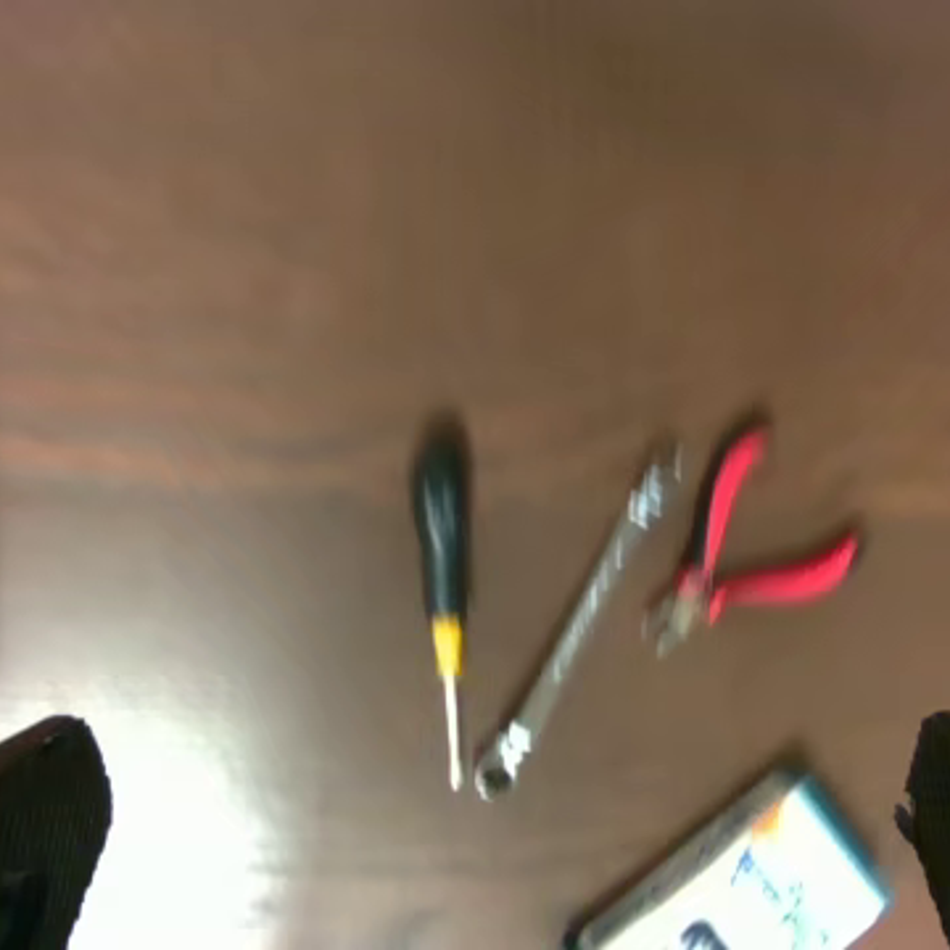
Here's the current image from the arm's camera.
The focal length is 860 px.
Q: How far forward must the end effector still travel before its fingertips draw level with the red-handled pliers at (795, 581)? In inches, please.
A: 10.1in forward.
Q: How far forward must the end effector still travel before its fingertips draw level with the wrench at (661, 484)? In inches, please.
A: 10.7in forward.
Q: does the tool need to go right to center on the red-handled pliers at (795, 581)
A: yes
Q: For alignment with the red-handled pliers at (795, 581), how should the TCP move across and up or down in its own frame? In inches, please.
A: Move 5.3in right and 5.2in down.
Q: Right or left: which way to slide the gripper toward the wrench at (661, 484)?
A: Right for the wrench at (661, 484).
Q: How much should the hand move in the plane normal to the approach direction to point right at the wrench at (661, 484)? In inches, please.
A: The gripper should go 2.9in right and 3.6in down.
